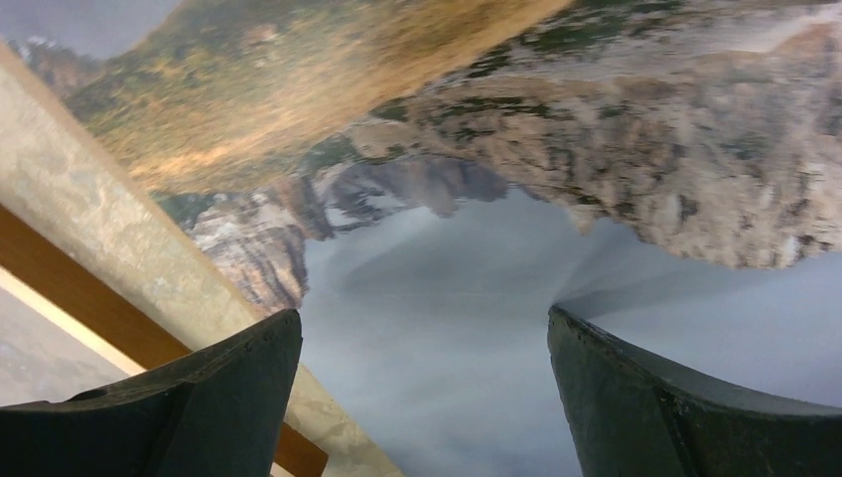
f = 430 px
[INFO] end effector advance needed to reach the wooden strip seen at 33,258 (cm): 3.7
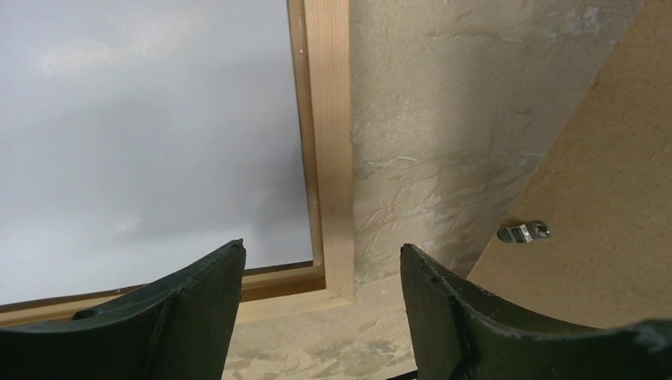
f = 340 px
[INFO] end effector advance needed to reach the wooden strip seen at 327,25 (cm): 4.1
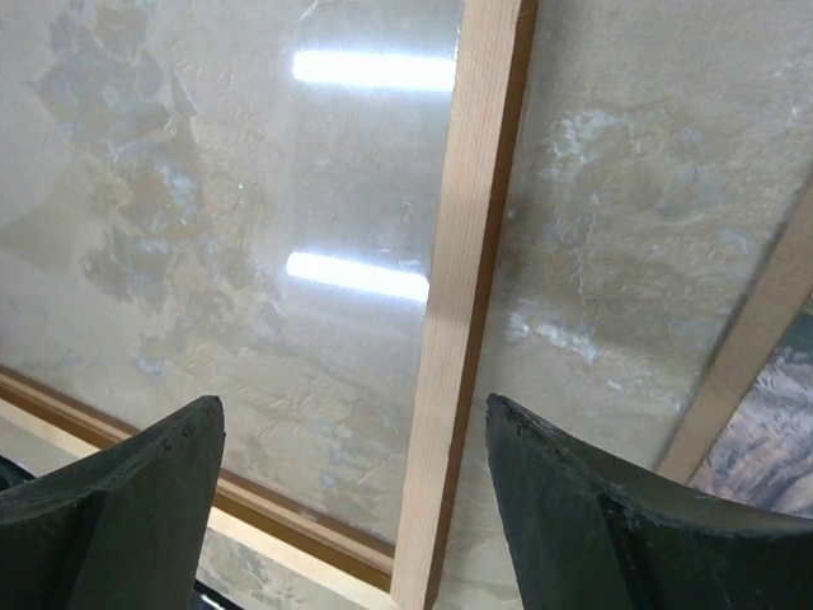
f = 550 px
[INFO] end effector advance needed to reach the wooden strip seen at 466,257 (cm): 4.4
